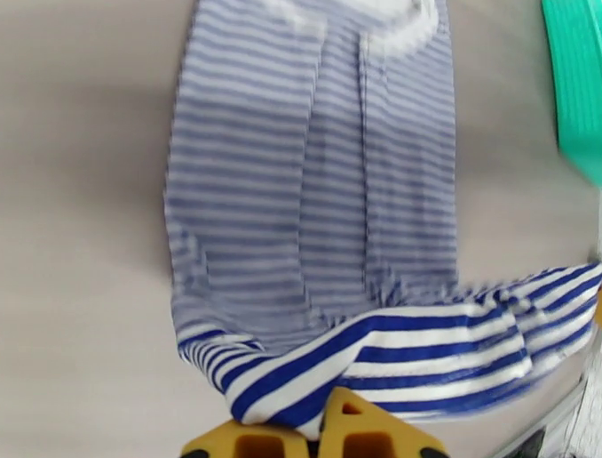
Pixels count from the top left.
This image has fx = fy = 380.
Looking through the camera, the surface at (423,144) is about 29.1cm away.
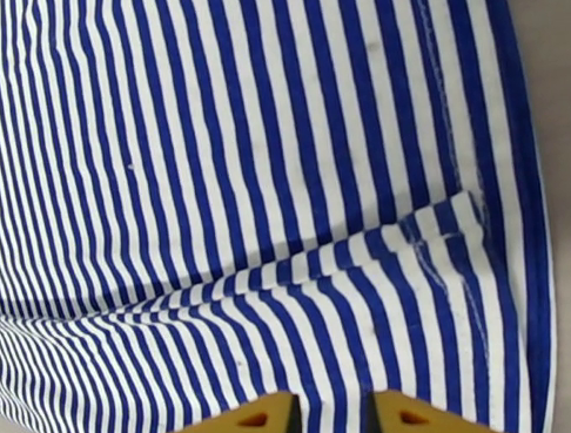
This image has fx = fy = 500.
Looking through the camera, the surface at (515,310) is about 11.8cm away.
